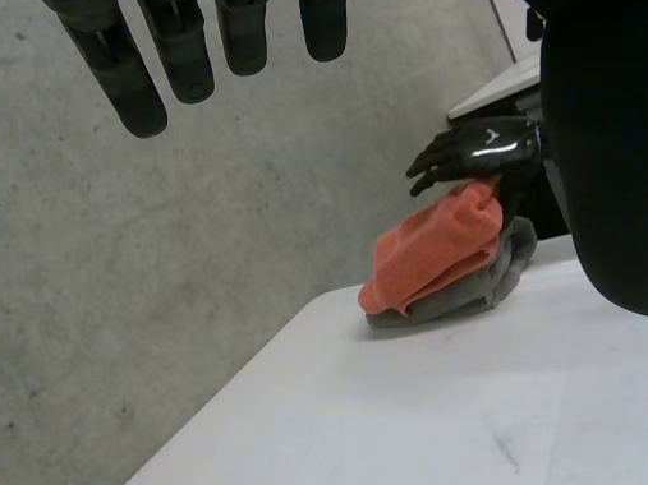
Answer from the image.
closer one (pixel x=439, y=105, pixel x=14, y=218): pixel x=14, y=218
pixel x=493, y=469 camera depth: 38.9 cm
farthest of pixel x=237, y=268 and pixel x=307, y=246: pixel x=307, y=246
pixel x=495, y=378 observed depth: 49.0 cm
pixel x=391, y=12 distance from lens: 159.1 cm
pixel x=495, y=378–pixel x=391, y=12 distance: 140.8 cm
